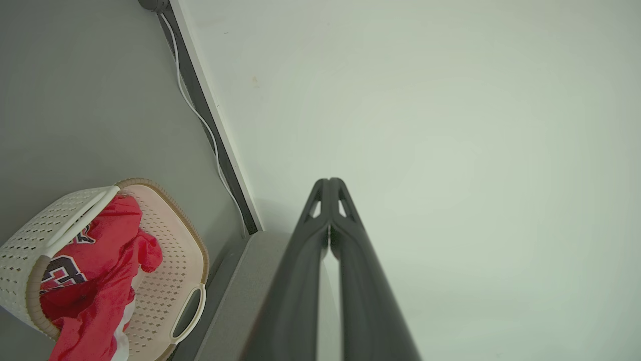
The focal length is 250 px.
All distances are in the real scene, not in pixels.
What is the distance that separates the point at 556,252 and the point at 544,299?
25.6cm

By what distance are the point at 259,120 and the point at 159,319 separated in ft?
1.55

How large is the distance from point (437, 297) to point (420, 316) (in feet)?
0.60

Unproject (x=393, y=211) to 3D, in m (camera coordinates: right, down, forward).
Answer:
(0.229, 0.117, 0.754)

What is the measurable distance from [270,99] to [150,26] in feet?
0.94

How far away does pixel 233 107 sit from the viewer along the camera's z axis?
0.63 m

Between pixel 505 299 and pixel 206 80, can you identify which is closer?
pixel 206 80

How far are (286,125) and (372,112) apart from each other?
22.1 centimetres

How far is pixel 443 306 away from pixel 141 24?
4.356 feet

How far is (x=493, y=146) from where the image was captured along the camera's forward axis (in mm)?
582

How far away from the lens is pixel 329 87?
0.57m

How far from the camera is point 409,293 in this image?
0.98 meters

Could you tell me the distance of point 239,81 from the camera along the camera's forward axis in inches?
23.27

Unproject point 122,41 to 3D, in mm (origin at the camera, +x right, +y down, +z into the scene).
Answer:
(-365, -245, 437)

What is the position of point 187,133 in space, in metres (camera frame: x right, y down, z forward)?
(-0.329, -0.101, 0.610)

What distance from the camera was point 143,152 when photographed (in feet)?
1.60

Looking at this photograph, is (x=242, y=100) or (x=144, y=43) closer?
(x=144, y=43)

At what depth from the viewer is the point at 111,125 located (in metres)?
0.42

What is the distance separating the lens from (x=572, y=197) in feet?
2.06

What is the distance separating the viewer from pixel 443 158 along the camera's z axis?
0.62 meters

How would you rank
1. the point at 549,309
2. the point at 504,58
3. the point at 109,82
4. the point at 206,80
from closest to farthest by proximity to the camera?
the point at 109,82 → the point at 504,58 → the point at 206,80 → the point at 549,309

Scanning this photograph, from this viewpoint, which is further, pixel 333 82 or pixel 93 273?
pixel 333 82

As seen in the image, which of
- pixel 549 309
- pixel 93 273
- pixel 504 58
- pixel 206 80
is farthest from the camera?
pixel 549 309
